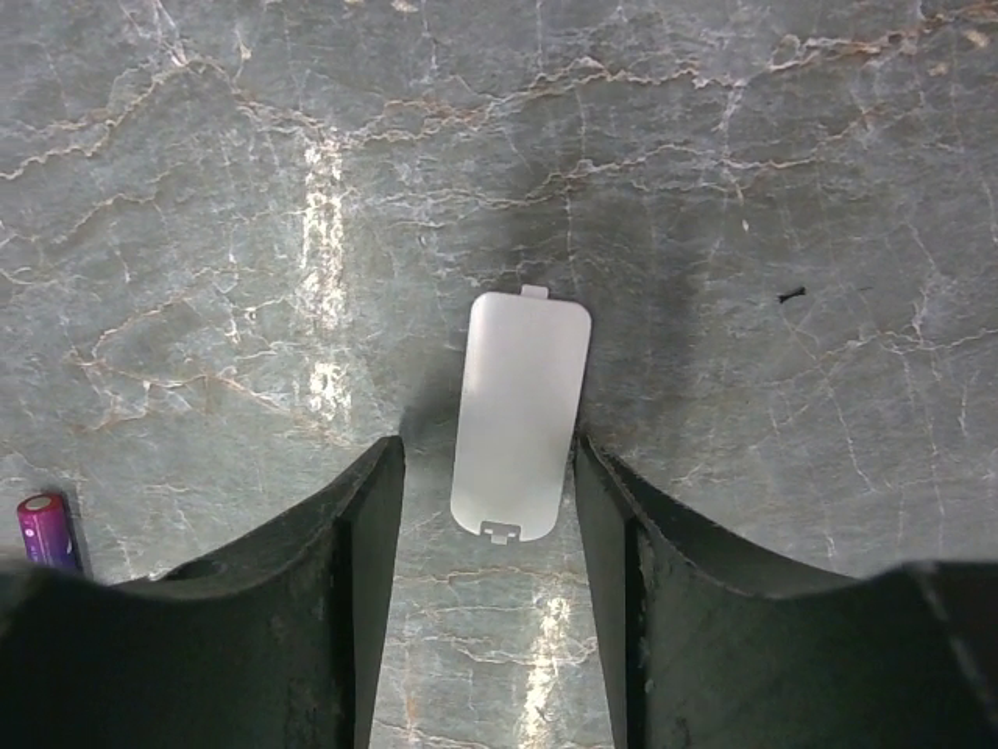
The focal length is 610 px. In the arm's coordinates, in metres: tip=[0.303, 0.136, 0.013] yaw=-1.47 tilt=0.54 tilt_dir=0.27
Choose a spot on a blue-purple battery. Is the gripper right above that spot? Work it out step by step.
Blue-purple battery: pixel (42, 514)
Going straight down, the gripper lands at: (487, 449)
Offset right in the image ≈ -0.122 m
Offset up in the image ≈ -0.024 m
Image right, in the arm's axes = (cos(yaw), sin(yaw)) = (cos(-1.47), sin(-1.47)) = (0.101, -0.995)
Image up, in the arm's axes = (-sin(yaw), cos(yaw)) = (0.995, 0.101)
Move = offset right * image right + offset up * image up = -0.122 * (0.101, -0.995) + (-0.024) * (0.995, 0.101) = (-0.036, 0.119) m
New position = tip + move = (0.303, 0.136) + (-0.036, 0.119) = (0.267, 0.255) m
Distance to move = sqrt((-0.036)^2 + 0.119^2) = 0.124 m
Lined up (within 0.02 m)? 0.124 >= 0.02, so no
